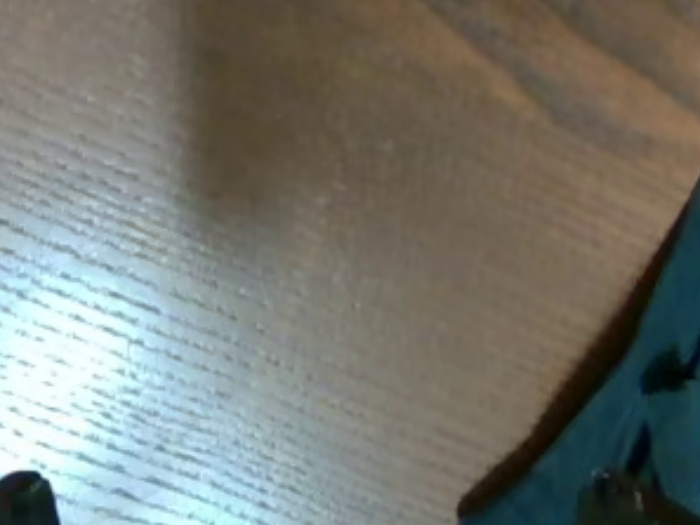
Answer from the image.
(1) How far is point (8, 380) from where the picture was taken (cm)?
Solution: 18.0 cm
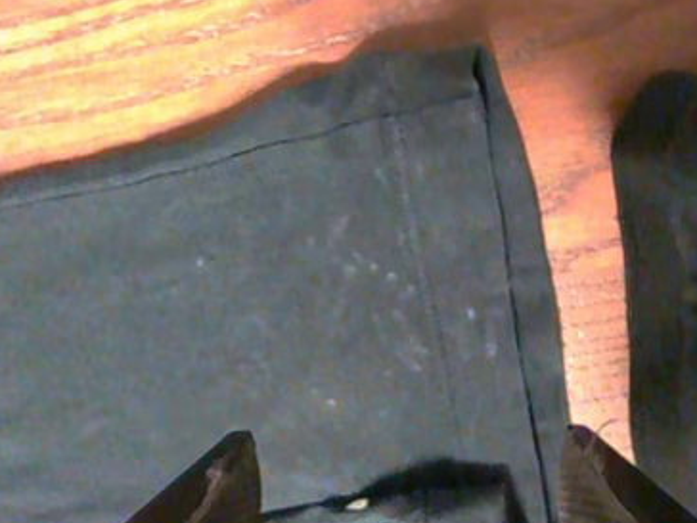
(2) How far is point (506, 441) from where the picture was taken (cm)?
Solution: 17.2 cm
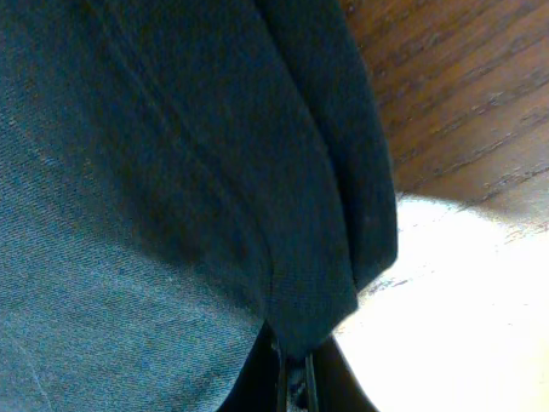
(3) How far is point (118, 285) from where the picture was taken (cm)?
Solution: 9.7 cm
